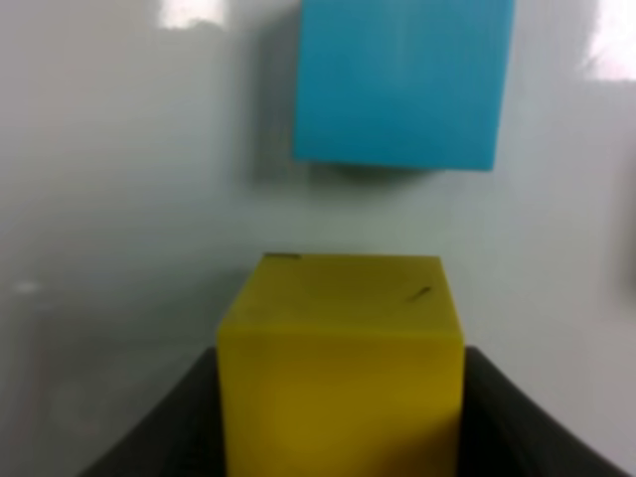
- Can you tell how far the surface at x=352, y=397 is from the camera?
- Approximately 9.7 centimetres.
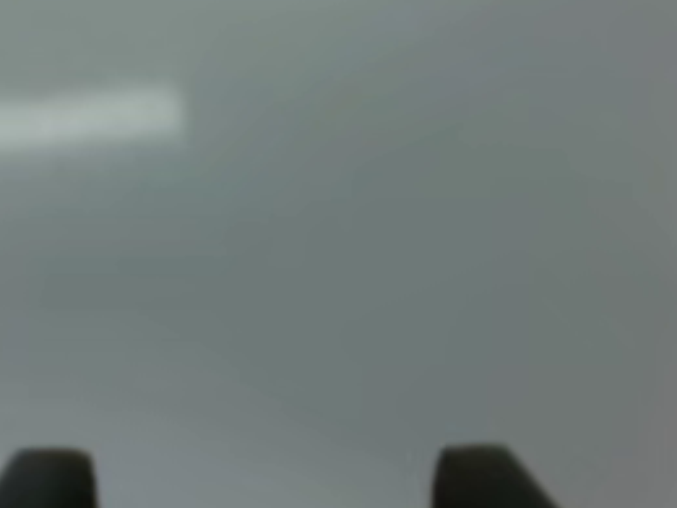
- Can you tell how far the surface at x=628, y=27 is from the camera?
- Approximately 25.9 centimetres.
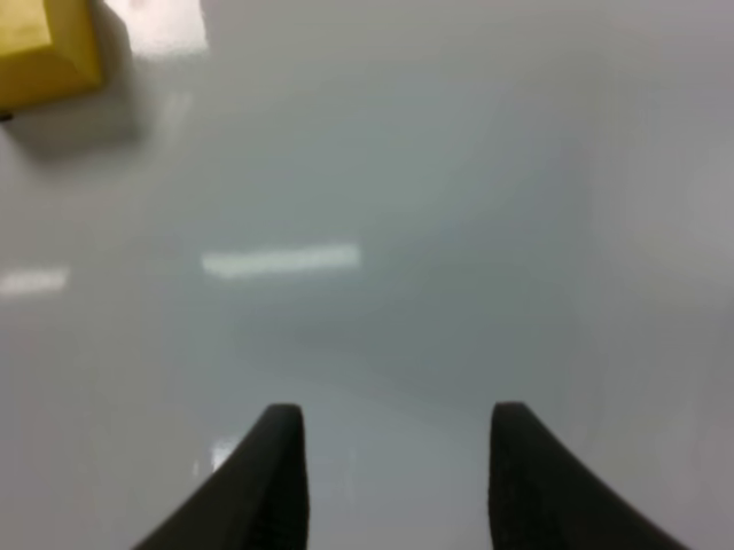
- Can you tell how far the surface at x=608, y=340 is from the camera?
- Approximately 25.4 centimetres.
